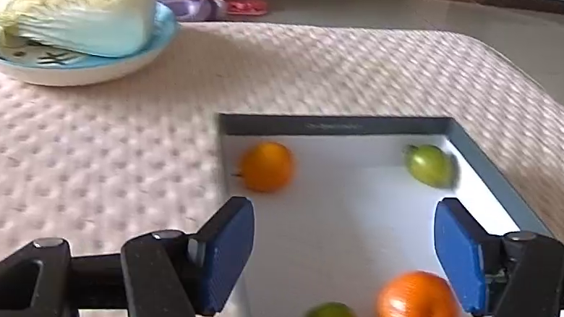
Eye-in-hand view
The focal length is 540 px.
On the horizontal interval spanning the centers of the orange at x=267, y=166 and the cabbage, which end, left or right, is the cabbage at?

left

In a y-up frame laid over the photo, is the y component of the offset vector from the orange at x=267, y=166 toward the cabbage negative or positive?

positive

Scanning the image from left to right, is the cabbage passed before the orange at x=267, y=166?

yes

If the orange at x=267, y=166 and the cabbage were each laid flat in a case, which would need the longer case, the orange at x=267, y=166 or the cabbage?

the cabbage

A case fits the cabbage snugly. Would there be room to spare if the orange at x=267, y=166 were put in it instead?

yes

